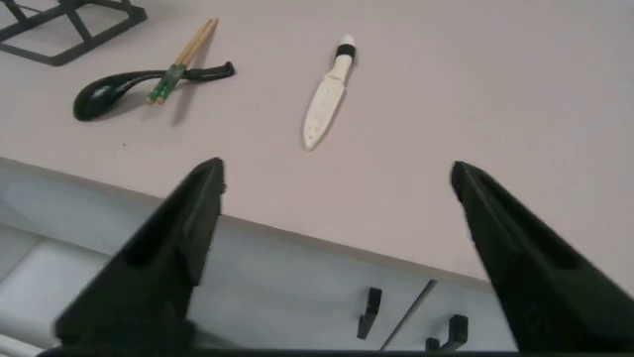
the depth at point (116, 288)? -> The depth is 2.8 inches.
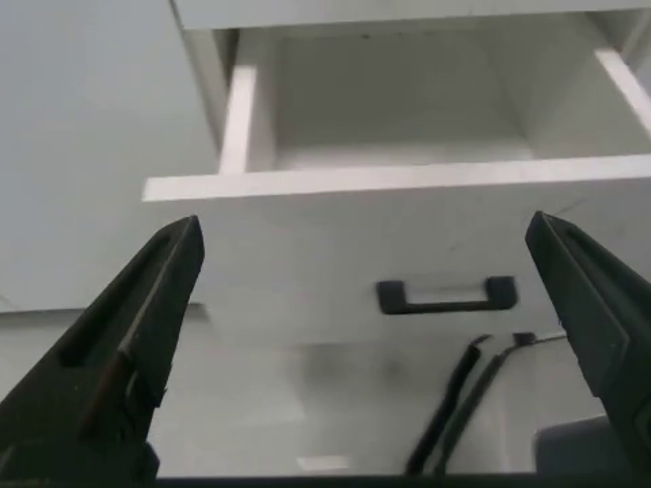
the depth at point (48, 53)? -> The depth is 12.3 inches.
